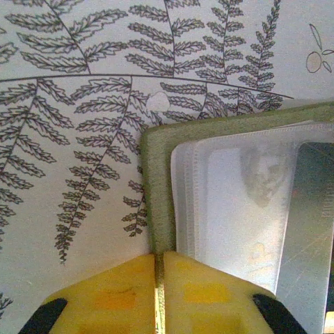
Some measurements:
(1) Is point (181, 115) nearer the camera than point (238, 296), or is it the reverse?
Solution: point (238, 296)
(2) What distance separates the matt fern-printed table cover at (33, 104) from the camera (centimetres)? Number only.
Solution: 6.5
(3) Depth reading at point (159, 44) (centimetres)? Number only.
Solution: 7.6
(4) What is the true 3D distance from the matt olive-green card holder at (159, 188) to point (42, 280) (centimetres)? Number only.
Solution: 4.3
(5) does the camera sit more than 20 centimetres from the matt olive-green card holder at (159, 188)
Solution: Nope.
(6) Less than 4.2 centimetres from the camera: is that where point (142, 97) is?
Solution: Nope.
